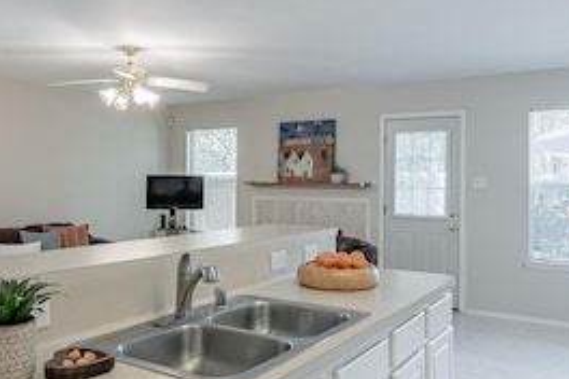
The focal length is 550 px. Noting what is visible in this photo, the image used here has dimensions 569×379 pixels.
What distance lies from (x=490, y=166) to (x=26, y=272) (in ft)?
15.9

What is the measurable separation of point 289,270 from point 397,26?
1967mm

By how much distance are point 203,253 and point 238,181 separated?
16.8 feet

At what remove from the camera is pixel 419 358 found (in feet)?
7.35

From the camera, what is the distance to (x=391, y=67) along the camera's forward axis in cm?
518

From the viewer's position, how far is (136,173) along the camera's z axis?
7308 millimetres

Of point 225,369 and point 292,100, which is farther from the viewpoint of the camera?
point 292,100

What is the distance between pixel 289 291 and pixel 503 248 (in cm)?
376

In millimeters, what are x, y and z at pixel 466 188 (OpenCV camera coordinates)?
(1802, -21, 5637)

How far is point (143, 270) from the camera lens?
1811 mm

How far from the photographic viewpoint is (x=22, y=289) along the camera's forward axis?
1.32m

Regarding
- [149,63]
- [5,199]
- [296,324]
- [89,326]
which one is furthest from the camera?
[5,199]

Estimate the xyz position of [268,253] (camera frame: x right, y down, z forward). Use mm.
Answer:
(-85, 287, 2524)

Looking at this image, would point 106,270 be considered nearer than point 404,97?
Yes

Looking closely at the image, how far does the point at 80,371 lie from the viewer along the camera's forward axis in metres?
1.29

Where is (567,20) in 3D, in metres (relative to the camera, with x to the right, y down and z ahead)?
(1.80, -1.09, 3.61)

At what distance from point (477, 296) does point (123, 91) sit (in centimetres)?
390

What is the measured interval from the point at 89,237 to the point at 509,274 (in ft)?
14.1

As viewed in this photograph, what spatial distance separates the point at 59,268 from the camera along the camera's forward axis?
1592 mm

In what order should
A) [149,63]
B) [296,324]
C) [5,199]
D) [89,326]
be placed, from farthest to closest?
[5,199] → [149,63] → [296,324] → [89,326]

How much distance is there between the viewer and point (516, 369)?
407 cm

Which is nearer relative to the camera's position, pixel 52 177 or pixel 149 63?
pixel 149 63

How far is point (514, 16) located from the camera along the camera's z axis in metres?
3.51
